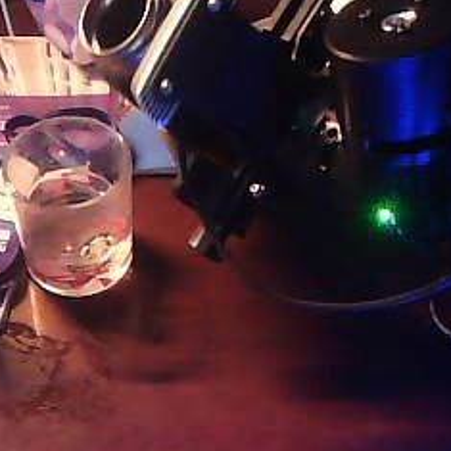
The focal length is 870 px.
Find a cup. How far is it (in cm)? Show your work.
Position in the image: (70, 162)
Opposite edges: (67, 116), (67, 294)
Span in pixels = 294 - 116 = 178 px
Actual span ≈ 11.3 cm
Depth = focal length × actual span / span in pixels = 870 × 11.3 / 178 = 55.2 cm
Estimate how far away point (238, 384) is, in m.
0.541
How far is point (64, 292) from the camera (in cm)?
57.6
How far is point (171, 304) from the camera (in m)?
0.576
